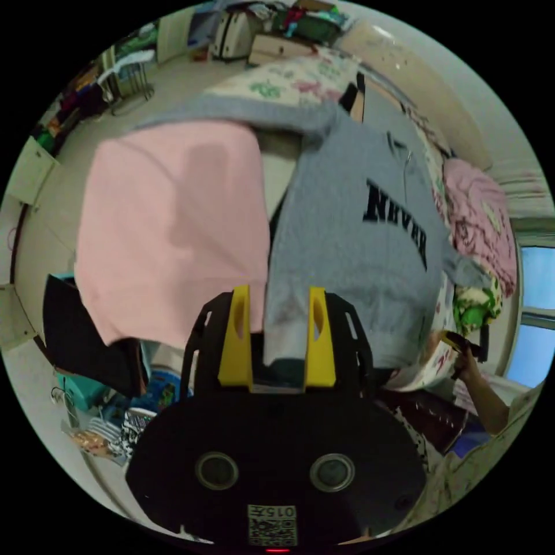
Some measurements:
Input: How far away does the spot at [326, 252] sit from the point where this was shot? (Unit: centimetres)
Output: 31.8
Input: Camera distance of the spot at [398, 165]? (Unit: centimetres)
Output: 42.0
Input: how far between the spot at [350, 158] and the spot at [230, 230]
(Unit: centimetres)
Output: 39.0
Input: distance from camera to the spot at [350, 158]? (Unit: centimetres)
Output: 34.6
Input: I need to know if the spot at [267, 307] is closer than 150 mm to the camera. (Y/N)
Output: N
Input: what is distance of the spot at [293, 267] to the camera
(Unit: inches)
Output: 11.7
